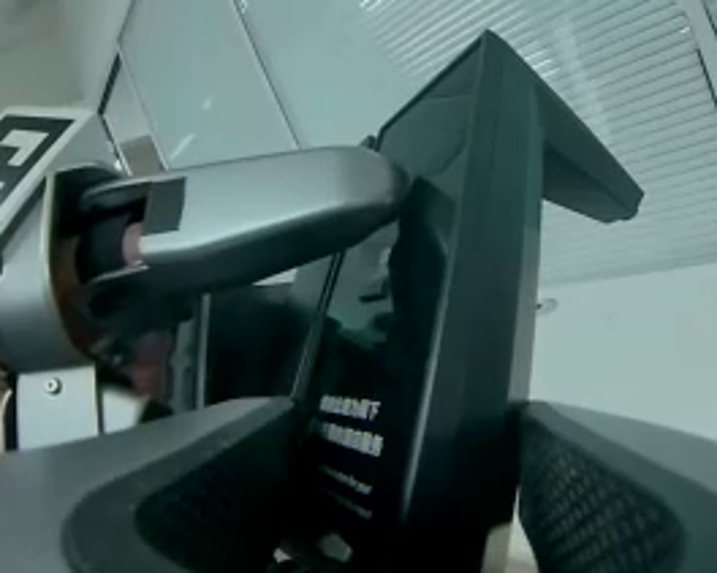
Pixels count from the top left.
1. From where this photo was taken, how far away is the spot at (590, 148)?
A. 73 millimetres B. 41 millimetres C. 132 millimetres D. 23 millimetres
C
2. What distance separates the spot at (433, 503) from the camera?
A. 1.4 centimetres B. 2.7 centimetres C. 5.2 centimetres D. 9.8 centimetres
D
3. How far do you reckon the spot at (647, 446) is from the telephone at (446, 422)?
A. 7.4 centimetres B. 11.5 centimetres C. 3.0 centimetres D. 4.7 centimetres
D
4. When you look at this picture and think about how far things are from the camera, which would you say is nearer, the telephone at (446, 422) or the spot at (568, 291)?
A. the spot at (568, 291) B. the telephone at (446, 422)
B
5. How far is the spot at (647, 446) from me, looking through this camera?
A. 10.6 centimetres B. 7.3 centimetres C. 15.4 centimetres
B
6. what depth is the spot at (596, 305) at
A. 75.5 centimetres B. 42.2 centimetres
A
